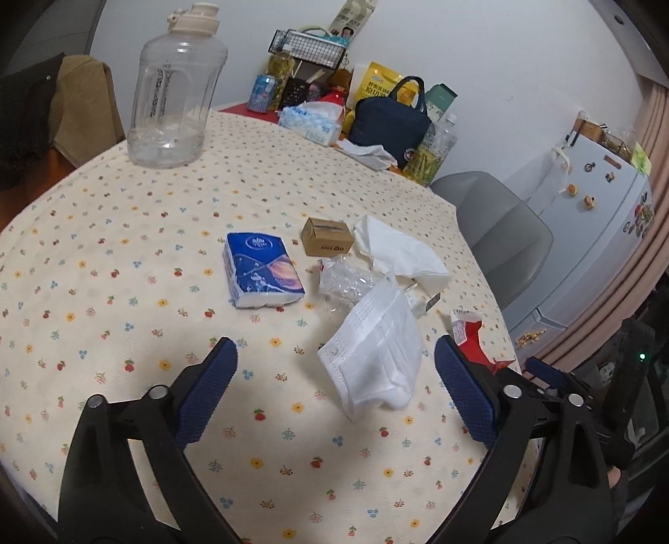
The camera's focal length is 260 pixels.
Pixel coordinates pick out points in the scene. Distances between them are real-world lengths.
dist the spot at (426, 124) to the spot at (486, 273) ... 48.3 cm
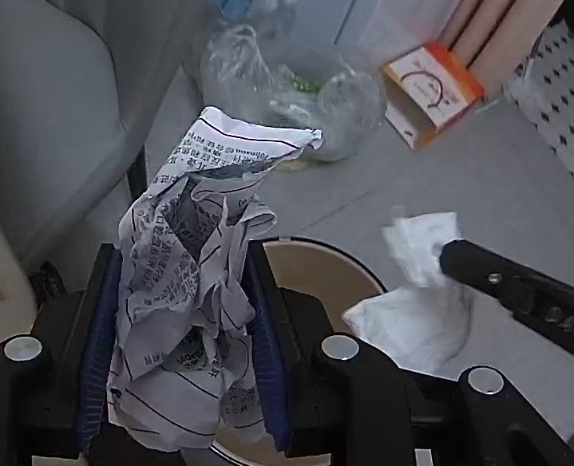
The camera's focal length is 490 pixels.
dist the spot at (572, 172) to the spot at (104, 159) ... 145.8 cm
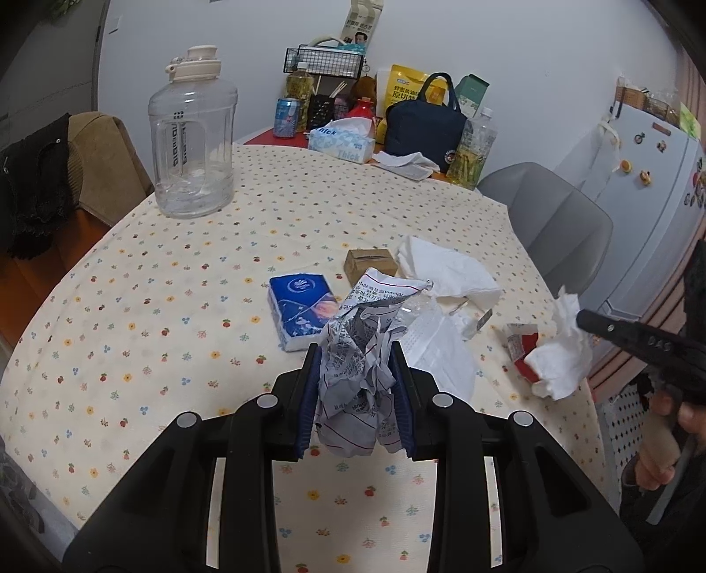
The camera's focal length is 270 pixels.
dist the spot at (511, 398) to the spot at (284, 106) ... 76.9 cm
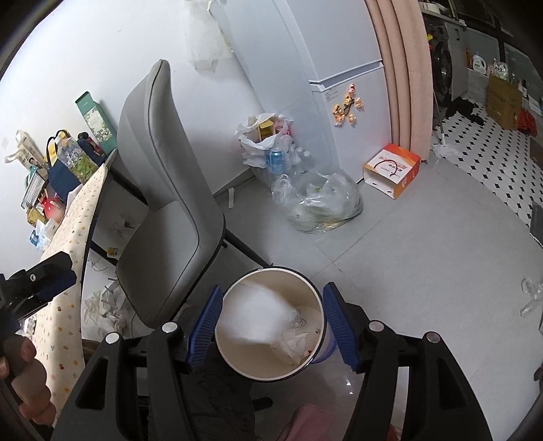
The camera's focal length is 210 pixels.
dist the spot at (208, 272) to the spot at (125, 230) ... 64.4 cm
